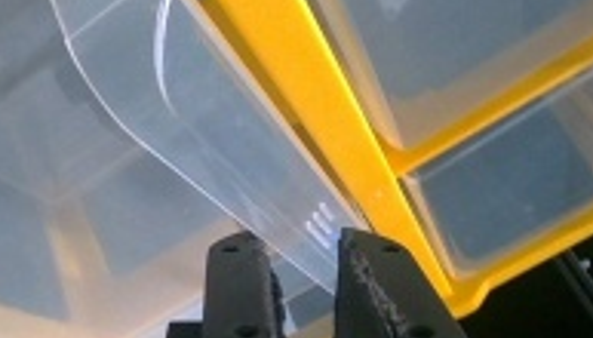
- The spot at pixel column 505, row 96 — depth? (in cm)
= 17.5
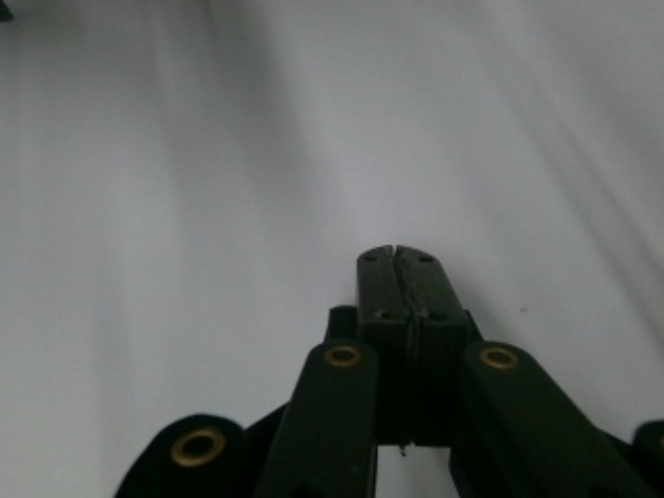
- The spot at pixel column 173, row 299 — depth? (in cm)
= 12.8
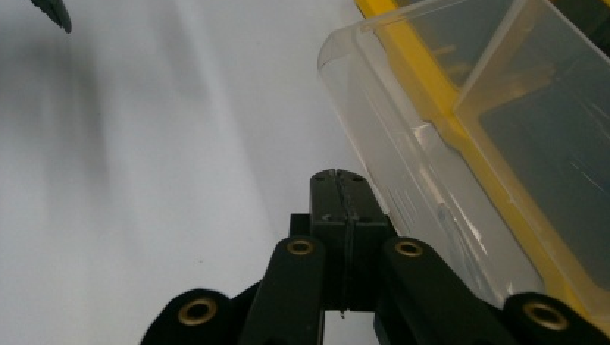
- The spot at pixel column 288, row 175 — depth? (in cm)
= 19.7
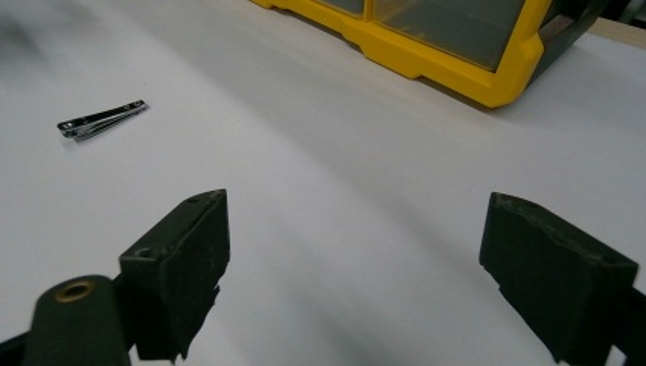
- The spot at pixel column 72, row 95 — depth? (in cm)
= 27.6
